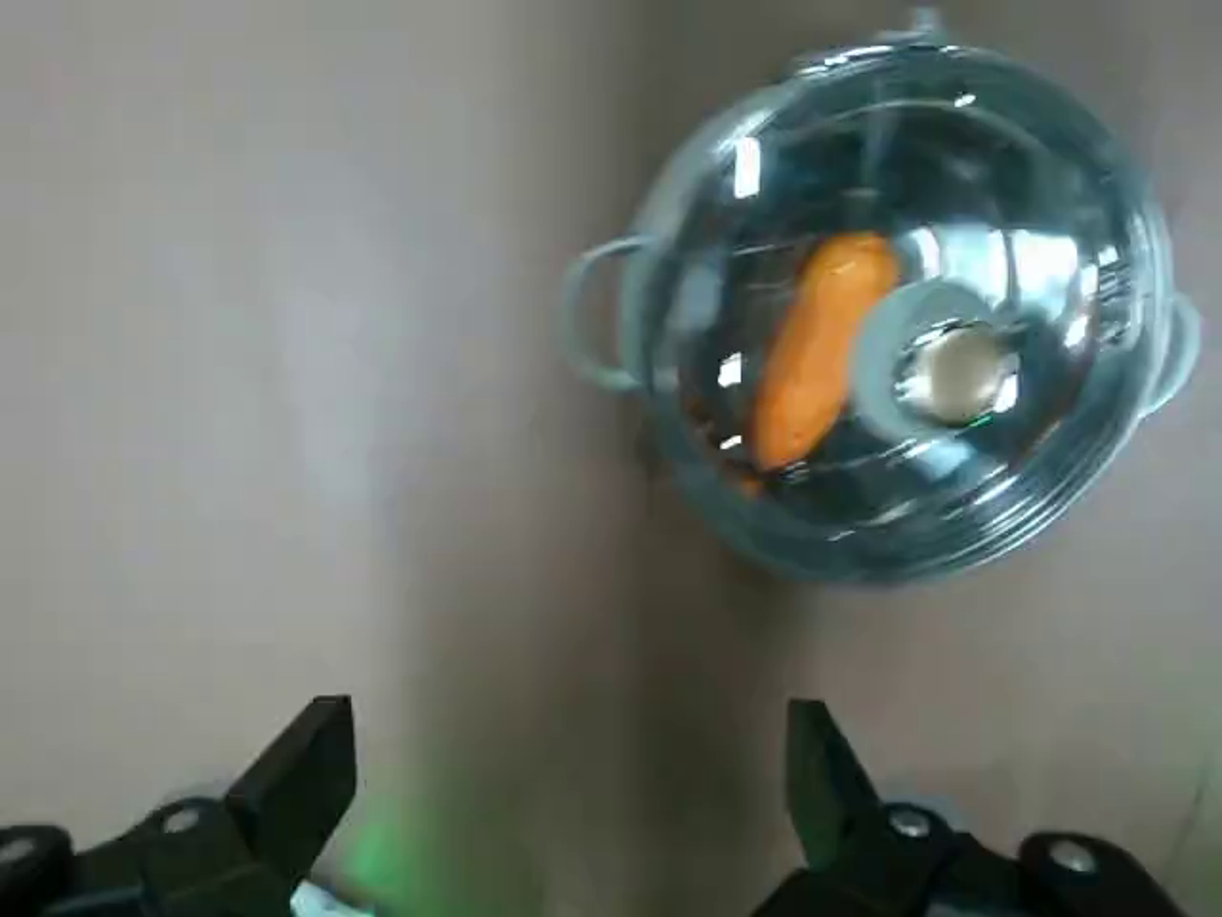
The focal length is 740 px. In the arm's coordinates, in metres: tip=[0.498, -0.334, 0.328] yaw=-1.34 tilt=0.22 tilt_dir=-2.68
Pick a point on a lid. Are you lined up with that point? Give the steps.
Lid: at (905, 319)
Spot straight below the gripper: (582, 372)
Error right in the image ≈ 0.125 m
Error up in the image ≈ 0.058 m
Image right, in the arm's axes = (cos(yaw), sin(yaw)) = (cos(-1.34), sin(-1.34)) = (0.229, -0.973)
Image up, in the arm's axes = (-sin(yaw), cos(yaw)) = (0.973, 0.229)
Move = error right × image right + error up × image up = 0.125 × (0.229, -0.973) + 0.058 × (0.973, 0.229) = (0.085, -0.108) m
Target = tip + move = (0.498, -0.334) + (0.085, -0.108) = (0.583, -0.442) m
Length of the move = √(0.085² + (-0.108)²) = 0.137 m
Lined up (within 0.02 m)? 0.137 ≥ 0.02, so no
